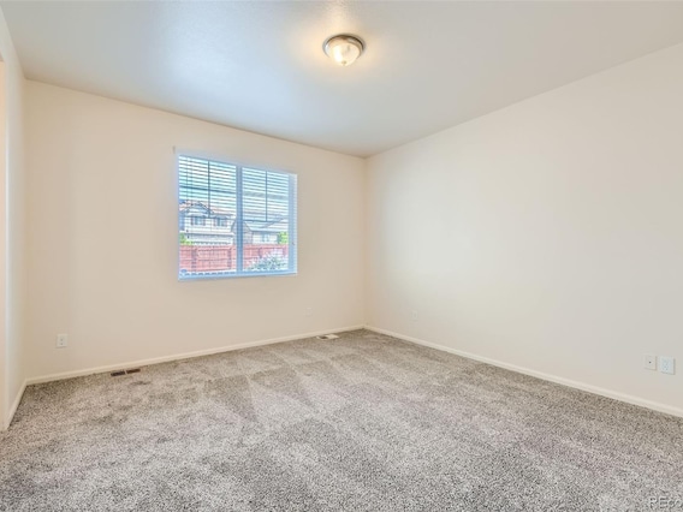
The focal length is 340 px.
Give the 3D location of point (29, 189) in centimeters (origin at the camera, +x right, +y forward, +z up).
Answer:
(-261, 287, 56)

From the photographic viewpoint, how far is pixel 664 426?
222 centimetres

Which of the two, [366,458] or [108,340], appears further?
[108,340]

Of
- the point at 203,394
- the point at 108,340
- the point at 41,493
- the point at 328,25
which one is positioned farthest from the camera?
the point at 108,340

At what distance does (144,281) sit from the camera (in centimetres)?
339

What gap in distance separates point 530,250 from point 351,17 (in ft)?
8.04

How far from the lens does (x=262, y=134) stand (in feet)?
13.5

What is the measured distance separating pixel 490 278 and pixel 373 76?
222cm

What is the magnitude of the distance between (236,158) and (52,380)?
272cm

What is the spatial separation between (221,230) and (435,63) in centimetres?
270

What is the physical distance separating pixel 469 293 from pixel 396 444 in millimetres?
2126

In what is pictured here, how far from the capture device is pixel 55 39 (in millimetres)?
2321

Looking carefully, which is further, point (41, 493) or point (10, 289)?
point (10, 289)

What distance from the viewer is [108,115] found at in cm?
319

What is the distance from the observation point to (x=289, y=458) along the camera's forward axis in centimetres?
186

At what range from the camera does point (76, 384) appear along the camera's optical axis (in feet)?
9.42

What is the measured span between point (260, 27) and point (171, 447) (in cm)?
259

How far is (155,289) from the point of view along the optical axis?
3.44m

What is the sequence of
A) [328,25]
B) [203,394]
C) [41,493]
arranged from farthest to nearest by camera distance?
[203,394] > [328,25] > [41,493]

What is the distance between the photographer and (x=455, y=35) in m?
2.26

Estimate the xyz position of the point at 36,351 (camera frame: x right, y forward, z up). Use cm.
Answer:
(-258, 291, -81)

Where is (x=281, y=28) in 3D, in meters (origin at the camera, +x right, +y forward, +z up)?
(-0.38, 2.19, 1.45)
